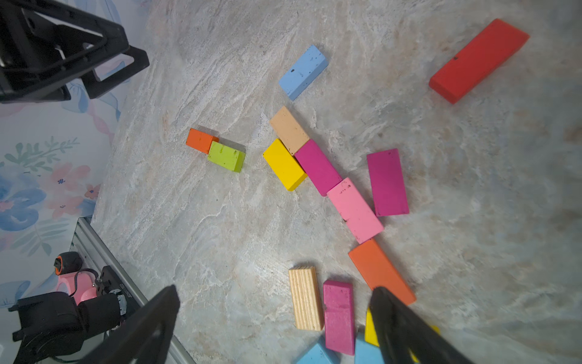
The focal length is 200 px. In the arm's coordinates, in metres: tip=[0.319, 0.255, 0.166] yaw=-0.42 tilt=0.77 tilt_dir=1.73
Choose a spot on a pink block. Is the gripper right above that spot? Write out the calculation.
Pink block: pixel (389, 191)
Spot straight below the gripper: (343, 251)
Gap right in the picture ≈ 0.049 m
Gap up in the picture ≈ 0.059 m
Picture right, in the arm's axes = (cos(yaw), sin(yaw)) = (cos(-0.42), sin(-0.42)) = (0.913, -0.408)
Picture up, in the arm's axes = (-sin(yaw), cos(yaw)) = (0.408, 0.913)
Move = gap right * picture right + gap up * picture up = 0.049 * (0.913, -0.408) + 0.059 * (0.408, 0.913) = (0.069, 0.034) m
Target = tip + move = (0.319, 0.255) + (0.069, 0.034) = (0.388, 0.289) m
Distance to move = sqrt(0.069^2 + 0.034^2) = 0.077 m
Lined up (within 0.02 m)? 0.077 >= 0.02, so no
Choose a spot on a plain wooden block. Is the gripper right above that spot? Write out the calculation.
Plain wooden block: pixel (308, 312)
Spot straight below the gripper: (343, 251)
Gap right in the picture ≈ -0.039 m
Gap up in the picture ≈ -0.064 m
Picture right, in the arm's axes = (cos(yaw), sin(yaw)) = (cos(-0.42), sin(-0.42)) = (0.913, -0.408)
Picture up, in the arm's axes = (-sin(yaw), cos(yaw)) = (0.408, 0.913)
Move = gap right * picture right + gap up * picture up = -0.039 * (0.913, -0.408) + (-0.064) * (0.408, 0.913) = (-0.062, -0.043) m
Target = tip + move = (0.319, 0.255) + (-0.062, -0.043) = (0.257, 0.212) m
Distance to move = sqrt((-0.062)^2 + (-0.043)^2) = 0.075 m
Lined up (within 0.02 m)? 0.075 >= 0.02, so no
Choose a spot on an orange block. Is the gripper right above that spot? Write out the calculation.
Orange block: pixel (379, 272)
Spot straight below the gripper: (343, 251)
Gap right in the picture ≈ 0.036 m
Gap up in the picture ≈ -0.014 m
Picture right, in the arm's axes = (cos(yaw), sin(yaw)) = (cos(-0.42), sin(-0.42)) = (0.913, -0.408)
Picture up, in the arm's axes = (-sin(yaw), cos(yaw)) = (0.408, 0.913)
Move = gap right * picture right + gap up * picture up = 0.036 * (0.913, -0.408) + (-0.014) * (0.408, 0.913) = (0.027, -0.027) m
Target = tip + move = (0.319, 0.255) + (0.027, -0.027) = (0.346, 0.228) m
Distance to move = sqrt(0.027^2 + (-0.027)^2) = 0.038 m
Lined up (within 0.02 m)? 0.038 >= 0.02, so no
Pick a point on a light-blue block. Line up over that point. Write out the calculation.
Light-blue block: pixel (312, 63)
Spot straight below the gripper: (343, 251)
Gap right in the picture ≈ -0.026 m
Gap up in the picture ≈ 0.214 m
Picture right, in the arm's axes = (cos(yaw), sin(yaw)) = (cos(-0.42), sin(-0.42)) = (0.913, -0.408)
Picture up, in the arm's axes = (-sin(yaw), cos(yaw)) = (0.408, 0.913)
Move = gap right * picture right + gap up * picture up = -0.026 * (0.913, -0.408) + 0.214 * (0.408, 0.913) = (0.064, 0.206) m
Target = tip + move = (0.319, 0.255) + (0.064, 0.206) = (0.383, 0.461) m
Distance to move = sqrt(0.064^2 + 0.206^2) = 0.216 m
Lined up before moving (within 0.02 m)? 0.216 >= 0.02, so no
